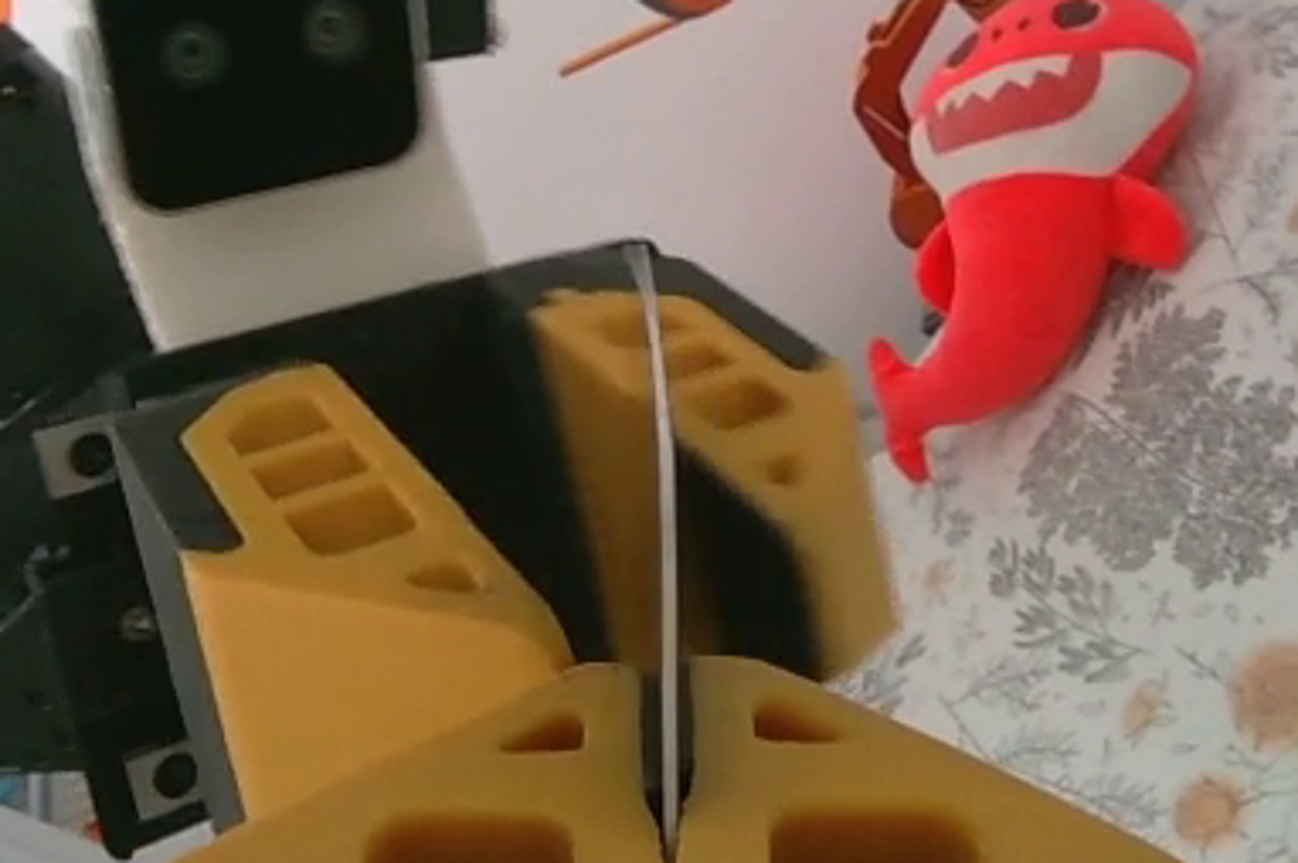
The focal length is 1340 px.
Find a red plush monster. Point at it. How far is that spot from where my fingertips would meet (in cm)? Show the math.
Where the fingertips would meet: at (671, 733), depth ~ 9.4 cm
Red plush monster: at (1048, 120), depth ~ 55.5 cm
Forward = object depth - fingertip depth = 55.5 - 9.4 = 46.1 cm
Right of the fingertips ~ 15.9 cm
Down from the fingertips ~ -8.6 cm
Total distance = sqrt(forward**2 + right**2 + down**2) = sqrt(46.1**2 + 15.9**2 + (-8.6)**2) = 49.5 cm
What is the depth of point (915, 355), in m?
0.775
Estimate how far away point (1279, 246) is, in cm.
48.8
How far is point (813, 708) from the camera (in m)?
0.081
